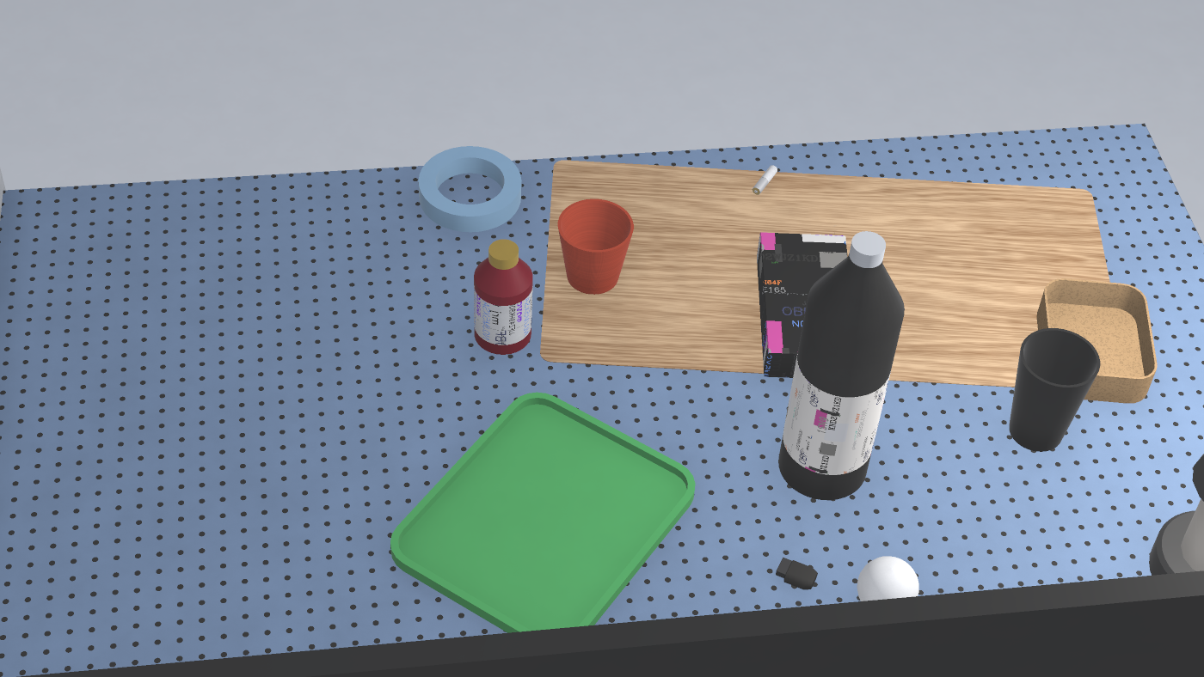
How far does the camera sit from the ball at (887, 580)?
about 5.8 feet
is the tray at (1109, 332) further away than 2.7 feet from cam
yes
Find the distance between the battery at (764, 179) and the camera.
about 7.2 feet
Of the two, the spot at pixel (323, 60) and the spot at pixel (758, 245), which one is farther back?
the spot at pixel (323, 60)
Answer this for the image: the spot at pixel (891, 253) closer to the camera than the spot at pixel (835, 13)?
yes
